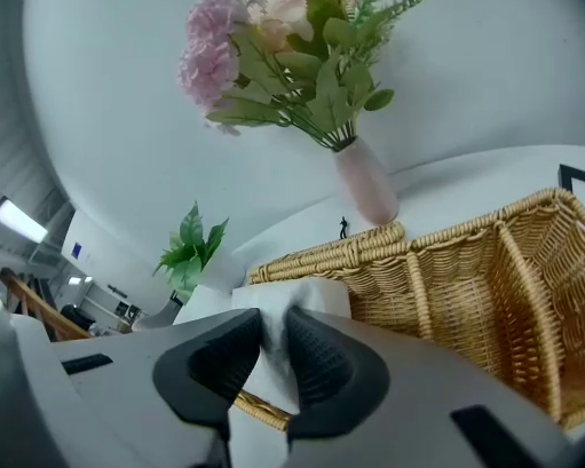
> Could you estimate how far the white tissue at (x=274, y=331) is from the camera? In centimeters, please. No need to be exact. Tell me briefly.
10 cm or so.
> Along the viewing direction, how far away is the point at (x=398, y=272)? In centimeters, please. No need to be exact. Answer in a sentence.
That's 14 cm.
> how far the white tissue at (x=274, y=331) from the point at (x=221, y=272)
In centimeters, please. No need to be exact. Tell me briefly.
Close to 27 cm.
> The point at (x=221, y=272) closer than 21 cm to the lens? Write 1 for yes and 0 for no.
0
> which one is more distant the point at (x=274, y=185) or the point at (x=350, y=149)
Answer in a sentence.
It's the point at (x=274, y=185).
> Quick one: depth of the point at (x=259, y=349)? In centimeters, please. No need to be exact. Tell me briefly.
Somewhere near 11 cm.
> The point at (x=167, y=291) closer than the point at (x=384, y=314)? Write 1 for yes and 0 for no.
0
> Give the 3D distance separating the point at (x=274, y=185) and the point at (x=259, y=349). In centimeters, please. No need to be exact. Tell me briefly.
About 33 cm.
